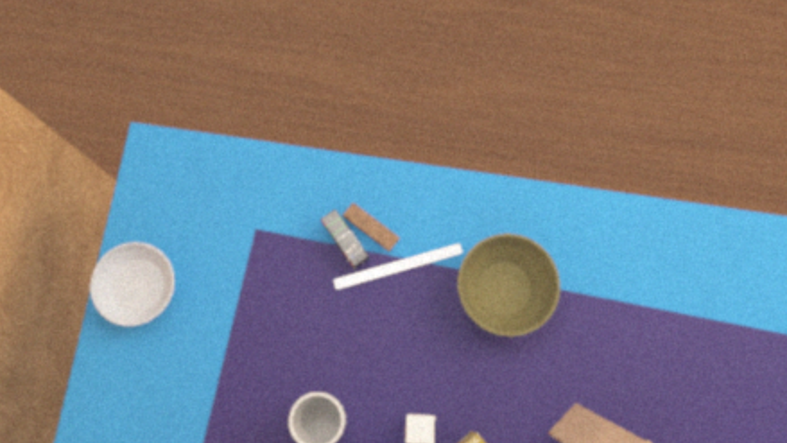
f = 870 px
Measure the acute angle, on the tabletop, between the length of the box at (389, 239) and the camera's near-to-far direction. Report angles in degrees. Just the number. 54
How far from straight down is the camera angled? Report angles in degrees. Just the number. 11
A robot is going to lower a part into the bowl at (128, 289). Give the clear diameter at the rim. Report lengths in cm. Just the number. 8.2
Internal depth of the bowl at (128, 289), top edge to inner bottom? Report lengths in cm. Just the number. 2.1
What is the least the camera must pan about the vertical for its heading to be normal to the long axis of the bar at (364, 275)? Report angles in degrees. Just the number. 16
